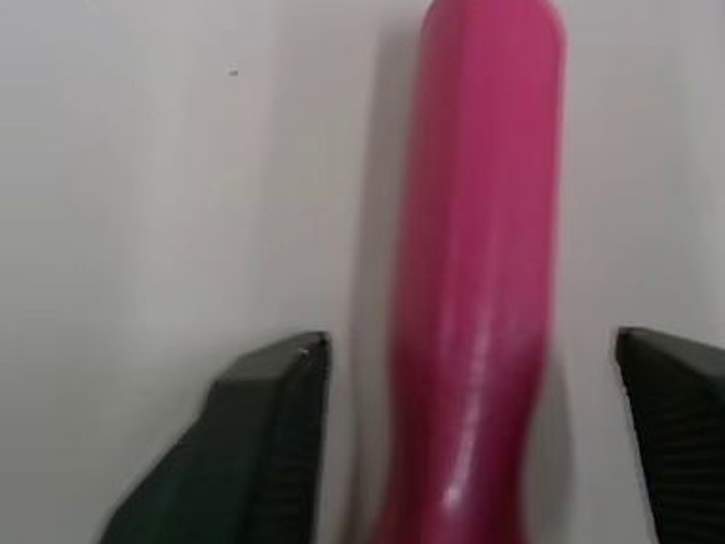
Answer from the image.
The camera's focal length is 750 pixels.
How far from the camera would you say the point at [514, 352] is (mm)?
Roughly 95 millimeters
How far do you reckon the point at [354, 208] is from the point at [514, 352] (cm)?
Roughly 3.5 centimeters
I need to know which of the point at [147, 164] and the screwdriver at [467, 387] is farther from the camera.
The point at [147, 164]
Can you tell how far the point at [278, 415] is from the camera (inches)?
Roughly 2.9 inches
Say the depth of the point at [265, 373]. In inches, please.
Roughly 3.1 inches
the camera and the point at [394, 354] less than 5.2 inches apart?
Yes
